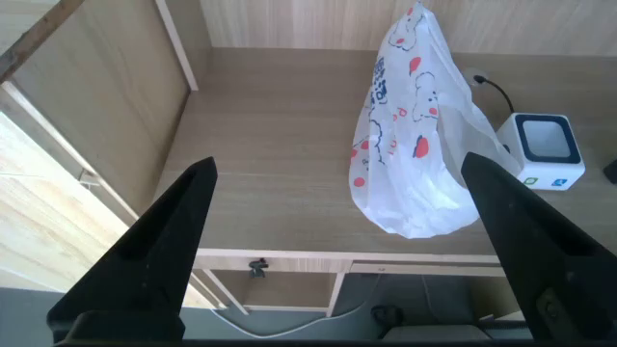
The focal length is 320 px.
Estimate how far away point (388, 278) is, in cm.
114.0
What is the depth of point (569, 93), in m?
0.65
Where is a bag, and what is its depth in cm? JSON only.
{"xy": [422, 125], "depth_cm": 40.8}
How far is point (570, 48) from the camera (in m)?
0.70
